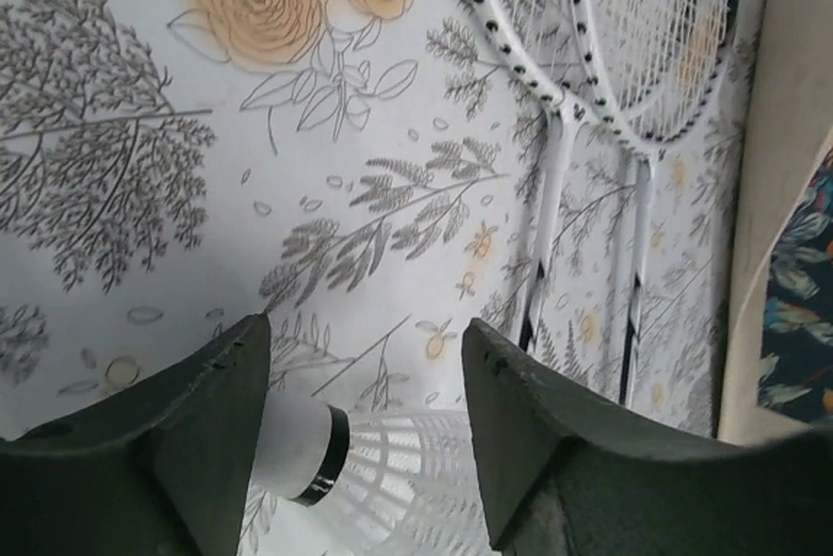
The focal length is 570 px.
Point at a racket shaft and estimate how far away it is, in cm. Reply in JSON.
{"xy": [566, 129], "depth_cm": 21.8}
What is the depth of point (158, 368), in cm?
13.7
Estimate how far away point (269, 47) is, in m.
0.145
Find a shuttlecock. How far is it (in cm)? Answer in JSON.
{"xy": [389, 481], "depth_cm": 19.6}
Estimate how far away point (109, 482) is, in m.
0.060
